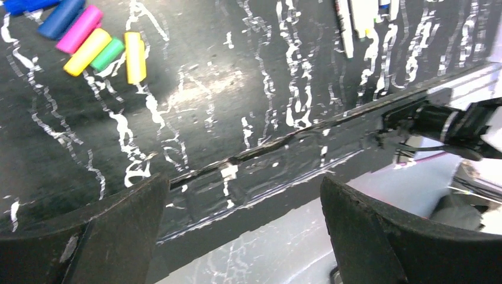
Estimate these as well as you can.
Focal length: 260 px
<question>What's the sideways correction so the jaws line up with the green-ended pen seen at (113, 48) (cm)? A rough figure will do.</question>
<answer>left 11</answer>
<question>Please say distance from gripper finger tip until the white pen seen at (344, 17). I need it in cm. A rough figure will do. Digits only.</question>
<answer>27</answer>
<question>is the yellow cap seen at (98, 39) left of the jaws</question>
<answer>yes</answer>
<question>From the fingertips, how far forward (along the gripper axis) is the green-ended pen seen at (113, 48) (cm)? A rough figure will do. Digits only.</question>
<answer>11</answer>
